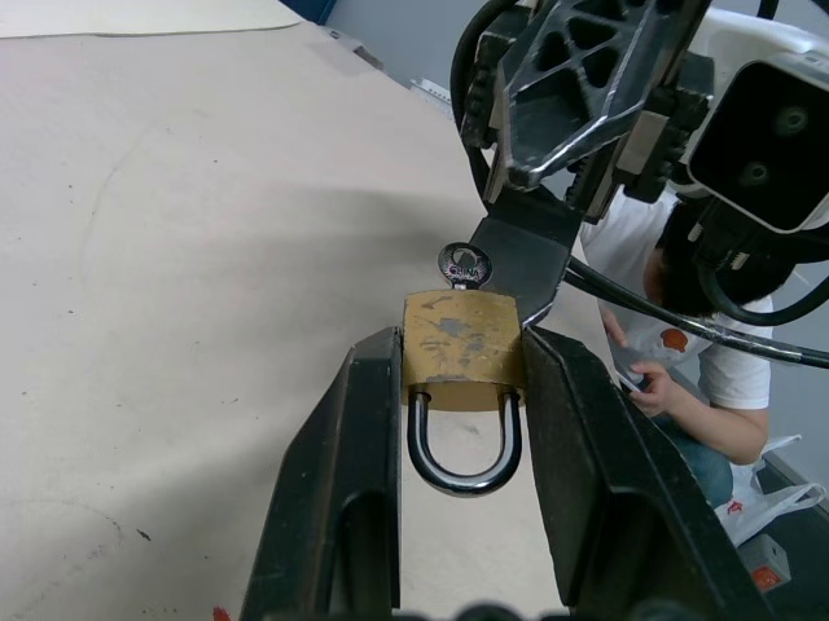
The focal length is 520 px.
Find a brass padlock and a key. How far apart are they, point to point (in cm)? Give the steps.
Brass padlock: at (463, 342), depth ≈ 9.6 cm
Key: at (465, 265), depth ≈ 11.6 cm
Difference in the image plane ≈ 1.6 cm
Depth difference = 11.6 - 9.6 = 2.0 cm
Total distance = sqrt(difference in the image plane^2 + depth difference^2) = sqrt(1.6^2 + 2.0^2) = 2.6 cm
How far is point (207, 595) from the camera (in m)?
0.122
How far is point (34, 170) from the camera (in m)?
0.192
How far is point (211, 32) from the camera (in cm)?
38.9
